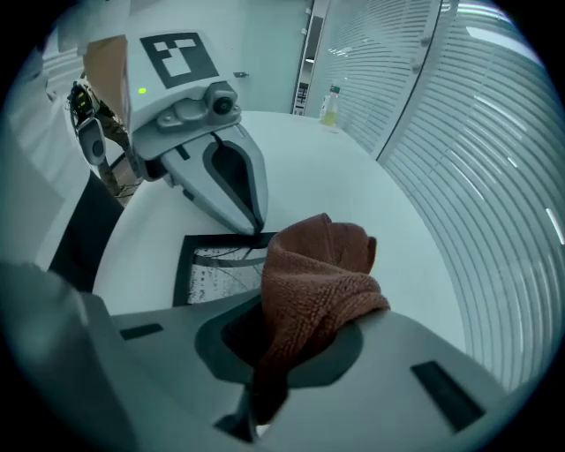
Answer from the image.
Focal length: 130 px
Which is further into the scene, the small bottle at <330, 106> or the surface at <161, 222>? It would be the small bottle at <330, 106>.
Report the depth value at the surface at <213, 178>. 103 mm, roughly.
I'm checking: the white table at <372, 204> further than 500 mm from the camera? (yes/no) No
Give the depth of the surface at <276, 131> relative to the camera. It's roughly 364 mm from the lens.
